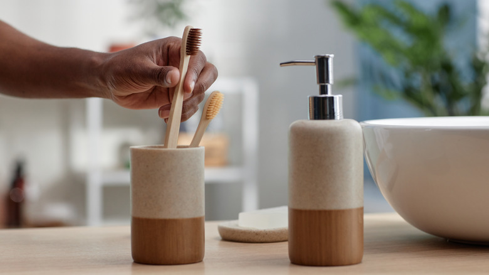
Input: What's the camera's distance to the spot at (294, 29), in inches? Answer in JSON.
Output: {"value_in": 129.9}
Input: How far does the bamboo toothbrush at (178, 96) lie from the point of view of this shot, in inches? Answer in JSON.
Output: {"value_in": 33.6}
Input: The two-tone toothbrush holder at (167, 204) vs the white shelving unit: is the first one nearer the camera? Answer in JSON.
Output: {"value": true}
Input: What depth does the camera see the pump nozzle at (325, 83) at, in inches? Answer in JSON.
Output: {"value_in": 33.6}
